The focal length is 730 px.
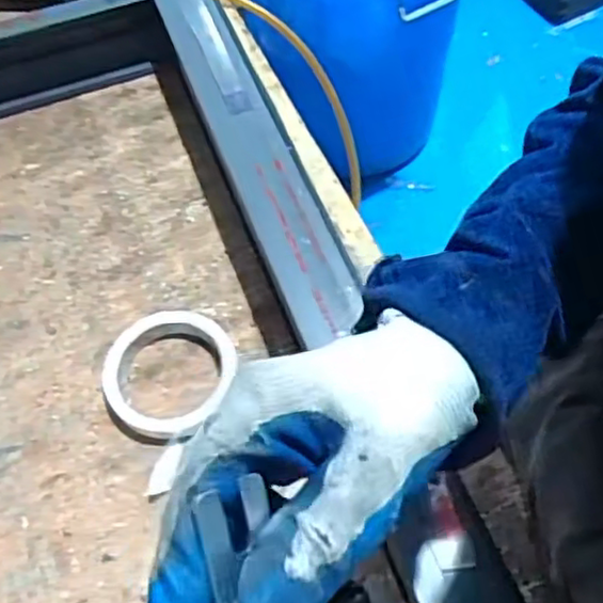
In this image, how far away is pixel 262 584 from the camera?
0.699ft

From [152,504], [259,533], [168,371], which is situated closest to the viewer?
[259,533]

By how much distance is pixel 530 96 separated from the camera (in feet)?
5.713

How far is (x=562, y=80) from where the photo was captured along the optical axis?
1.751 meters

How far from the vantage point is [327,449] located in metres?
0.242

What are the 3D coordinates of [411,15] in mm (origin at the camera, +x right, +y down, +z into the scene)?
(185, -481, 1221)

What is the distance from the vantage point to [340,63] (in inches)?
50.96

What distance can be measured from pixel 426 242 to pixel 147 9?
3.419 feet

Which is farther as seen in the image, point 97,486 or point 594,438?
point 97,486

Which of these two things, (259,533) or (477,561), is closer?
(259,533)

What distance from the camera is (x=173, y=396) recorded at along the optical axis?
0.549 metres

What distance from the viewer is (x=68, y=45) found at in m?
0.664

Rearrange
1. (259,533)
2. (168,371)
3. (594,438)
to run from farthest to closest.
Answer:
(168,371), (594,438), (259,533)

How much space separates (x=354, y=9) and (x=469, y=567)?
3.322ft

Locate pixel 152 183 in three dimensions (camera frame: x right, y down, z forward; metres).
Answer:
(-0.130, -0.103, 0.643)

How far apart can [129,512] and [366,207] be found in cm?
114.0

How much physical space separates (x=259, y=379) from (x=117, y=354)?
13.10 inches

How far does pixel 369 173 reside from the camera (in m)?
1.557

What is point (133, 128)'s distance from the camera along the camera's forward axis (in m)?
0.669

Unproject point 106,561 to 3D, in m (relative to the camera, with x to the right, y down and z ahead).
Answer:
(-0.130, 0.173, 0.493)

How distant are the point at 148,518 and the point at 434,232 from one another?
3.984 feet

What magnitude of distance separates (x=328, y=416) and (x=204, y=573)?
0.061m

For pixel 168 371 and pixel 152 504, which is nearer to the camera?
pixel 152 504
